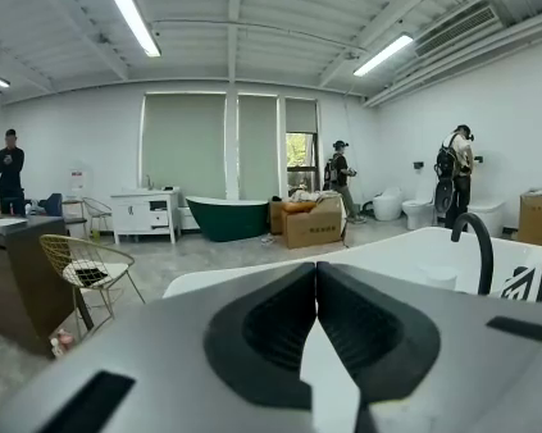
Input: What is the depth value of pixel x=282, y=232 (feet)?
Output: Approximately 9.7 feet.
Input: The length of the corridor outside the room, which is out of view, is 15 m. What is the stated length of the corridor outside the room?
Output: 15 m
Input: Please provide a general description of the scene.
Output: The photograph shows a bright room with white walls, fluorescent ceiling lights and tall windows, seen from behind a gripper with dark fingers. Bathroom fixtures, including tubs and toilets, are placed around the room together with cardboard boxes and a wire-framed chair. Several people are standing in the background.
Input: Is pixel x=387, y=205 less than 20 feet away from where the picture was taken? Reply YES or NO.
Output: YES.
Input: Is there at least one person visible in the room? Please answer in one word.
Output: Yes
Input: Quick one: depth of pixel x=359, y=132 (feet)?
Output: Approximately 11.4 feet.
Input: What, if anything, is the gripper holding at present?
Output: The gripper does not appear to be holding anything.
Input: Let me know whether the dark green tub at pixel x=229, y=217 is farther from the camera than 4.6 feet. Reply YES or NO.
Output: YES.
